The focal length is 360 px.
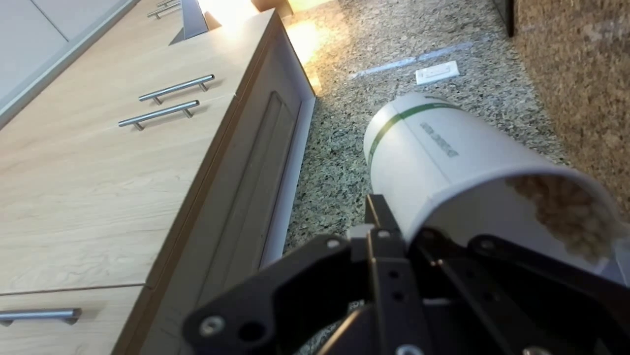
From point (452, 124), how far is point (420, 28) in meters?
1.309

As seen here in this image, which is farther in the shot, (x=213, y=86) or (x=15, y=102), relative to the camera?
(x=15, y=102)

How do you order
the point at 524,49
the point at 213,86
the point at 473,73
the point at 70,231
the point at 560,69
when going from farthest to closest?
the point at 473,73 > the point at 524,49 > the point at 213,86 > the point at 560,69 > the point at 70,231

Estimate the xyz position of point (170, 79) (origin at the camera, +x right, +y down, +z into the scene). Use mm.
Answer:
(-372, -249, 911)

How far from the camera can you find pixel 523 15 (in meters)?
0.855

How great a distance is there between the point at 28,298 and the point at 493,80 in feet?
3.507

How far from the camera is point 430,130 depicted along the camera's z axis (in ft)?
0.504

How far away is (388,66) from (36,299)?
108.6 centimetres

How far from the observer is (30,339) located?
452mm

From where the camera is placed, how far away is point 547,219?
6.47 inches

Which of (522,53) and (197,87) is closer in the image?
(197,87)

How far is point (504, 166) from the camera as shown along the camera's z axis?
0.391ft

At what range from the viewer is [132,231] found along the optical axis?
1.731ft

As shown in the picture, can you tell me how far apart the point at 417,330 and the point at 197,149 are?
60.4 centimetres

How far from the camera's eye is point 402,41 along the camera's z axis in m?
1.291

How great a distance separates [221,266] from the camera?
0.605 m

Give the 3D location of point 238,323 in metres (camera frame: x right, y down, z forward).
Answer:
(-0.019, 0.034, 0.086)

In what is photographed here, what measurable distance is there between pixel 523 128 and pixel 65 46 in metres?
1.738

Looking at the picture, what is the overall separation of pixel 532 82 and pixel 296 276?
97.3 cm

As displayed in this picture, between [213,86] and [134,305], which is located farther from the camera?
[213,86]

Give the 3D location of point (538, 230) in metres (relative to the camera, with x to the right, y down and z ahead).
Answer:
(0.103, 0.025, 0.169)

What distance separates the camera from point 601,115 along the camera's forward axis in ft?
1.768

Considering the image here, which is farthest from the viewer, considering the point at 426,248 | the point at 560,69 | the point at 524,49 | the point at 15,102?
the point at 15,102
